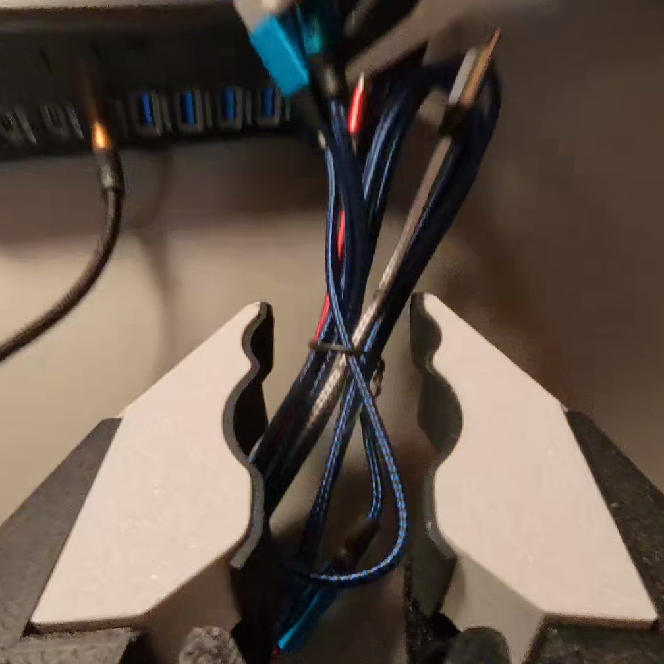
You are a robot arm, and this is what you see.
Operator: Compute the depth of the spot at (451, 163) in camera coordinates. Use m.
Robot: 0.141 m
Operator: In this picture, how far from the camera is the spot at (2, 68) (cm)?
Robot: 15.0 cm
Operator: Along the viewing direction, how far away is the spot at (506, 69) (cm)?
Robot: 24.9 cm
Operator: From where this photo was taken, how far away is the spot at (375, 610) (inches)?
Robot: 6.2 in
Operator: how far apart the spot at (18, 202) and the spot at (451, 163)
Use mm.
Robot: 140 mm
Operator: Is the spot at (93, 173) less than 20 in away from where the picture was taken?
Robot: Yes
